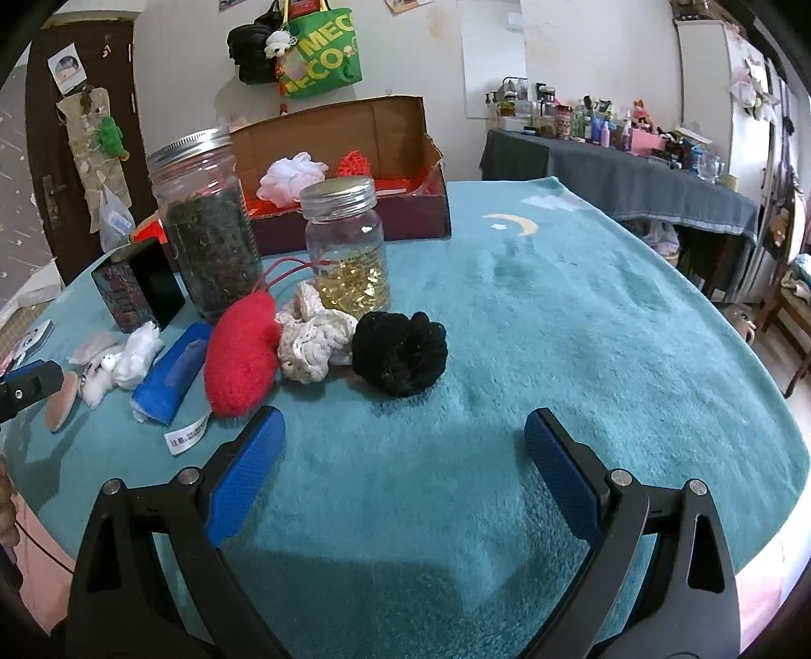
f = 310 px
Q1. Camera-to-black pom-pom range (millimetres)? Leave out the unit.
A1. 117

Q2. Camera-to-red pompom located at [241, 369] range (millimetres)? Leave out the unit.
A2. 120

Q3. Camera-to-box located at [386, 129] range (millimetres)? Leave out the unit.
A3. 416

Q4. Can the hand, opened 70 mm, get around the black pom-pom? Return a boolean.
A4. True

